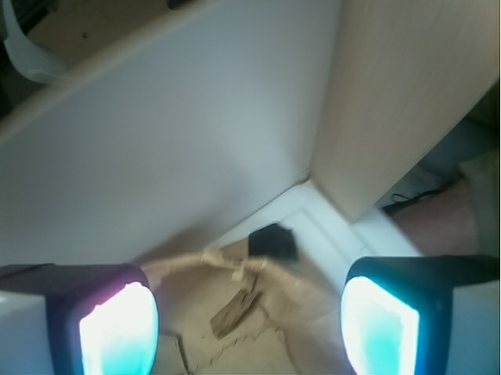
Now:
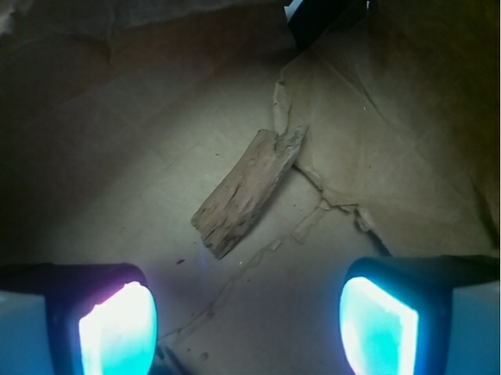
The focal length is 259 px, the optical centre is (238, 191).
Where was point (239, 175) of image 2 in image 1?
[228, 309]
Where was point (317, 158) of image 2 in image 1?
[267, 302]
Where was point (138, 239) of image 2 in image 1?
[187, 325]
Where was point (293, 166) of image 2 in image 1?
[256, 304]
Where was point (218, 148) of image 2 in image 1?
[225, 290]
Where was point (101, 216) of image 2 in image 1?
[174, 312]
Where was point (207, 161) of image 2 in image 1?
[219, 295]
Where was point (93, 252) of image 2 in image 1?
[169, 327]
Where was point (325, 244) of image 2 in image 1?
[264, 342]
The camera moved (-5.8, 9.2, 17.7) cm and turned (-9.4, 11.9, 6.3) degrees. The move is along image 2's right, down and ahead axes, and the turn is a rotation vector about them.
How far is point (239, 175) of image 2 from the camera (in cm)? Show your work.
Match in image 1: (228, 309)
Lens distortion: small
With the camera's turn undone = (228, 309) rotated by (9.4, -11.9, -6.3) degrees = (186, 266)
Parallax in y = 266 - 175 = 91 px
Pixels from centre = 266 - 191 = 75 px
Depth = (focal length * move down - pixels from centre * move ahead) / parallax = (259 * 9.2 - 75 * 17.7) / 91 = (2382.8 - 1327.5) / 91 = 1055.3 / 91 = 11.6 cm
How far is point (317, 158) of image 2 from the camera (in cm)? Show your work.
Match in image 1: (267, 302)
Lens distortion: small
With the camera's turn undone = (267, 302) rotated by (9.4, -11.9, -6.3) degrees = (222, 253)
Parallax in x = 222 - 317 = -95 px
Pixels from centre = 222 - 238 = -16 px
Depth = (focal length * move right - pixels from centre * move ahead) / parallax = (259 * (-5.8) - (-16) * 17.7) / (-95) = (-1502.2 - (-283.2)) / (-95) = -1219 / (-95) = 12.8 cm
